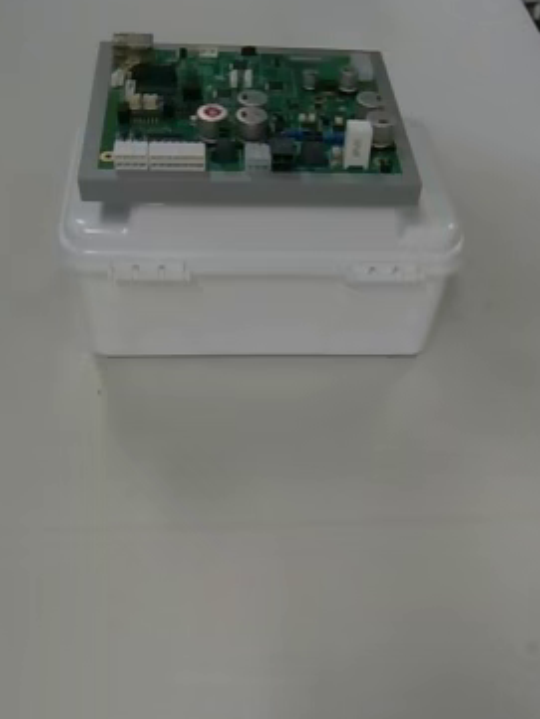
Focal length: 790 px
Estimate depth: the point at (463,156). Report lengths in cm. 78.9
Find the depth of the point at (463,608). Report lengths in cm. 44.2
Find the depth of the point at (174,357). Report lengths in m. 0.570
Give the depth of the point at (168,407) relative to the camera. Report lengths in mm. 540
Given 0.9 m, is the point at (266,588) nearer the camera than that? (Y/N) Y.
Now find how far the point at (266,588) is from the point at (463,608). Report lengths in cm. 11.7
